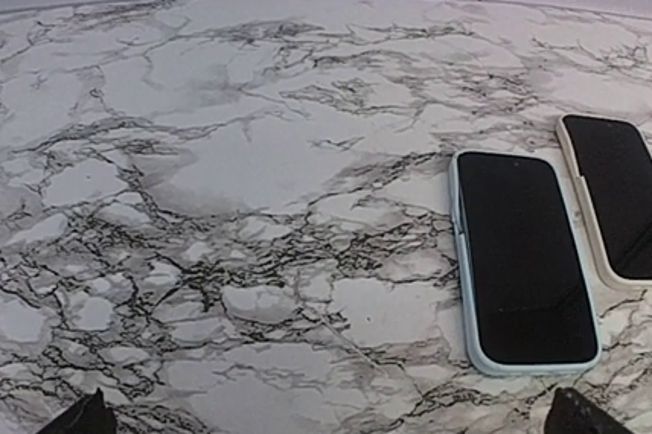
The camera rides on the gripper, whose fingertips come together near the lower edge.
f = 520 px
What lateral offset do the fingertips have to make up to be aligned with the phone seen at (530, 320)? Right: 4.2 inches.
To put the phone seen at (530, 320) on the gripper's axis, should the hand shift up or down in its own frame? Down.
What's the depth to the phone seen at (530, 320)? 9.7 inches.
